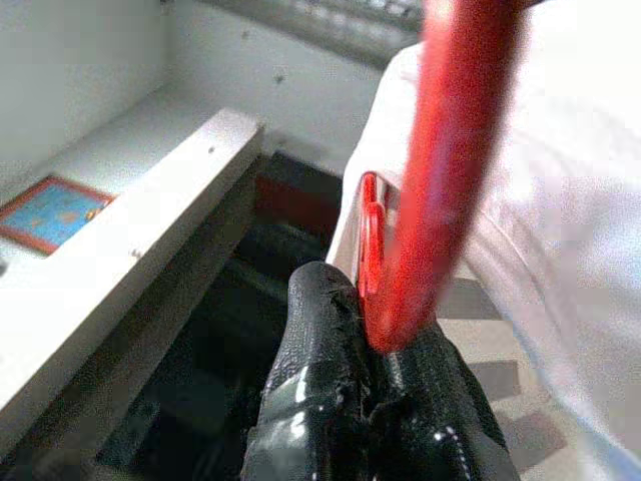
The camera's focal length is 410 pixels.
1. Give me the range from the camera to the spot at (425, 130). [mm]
65 millimetres
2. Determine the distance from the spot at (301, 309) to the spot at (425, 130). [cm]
3.7 centimetres
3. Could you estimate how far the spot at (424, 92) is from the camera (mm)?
64 millimetres
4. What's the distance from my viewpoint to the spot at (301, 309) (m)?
0.073 metres
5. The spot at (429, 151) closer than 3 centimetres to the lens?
no
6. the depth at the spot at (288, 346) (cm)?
6.7 centimetres
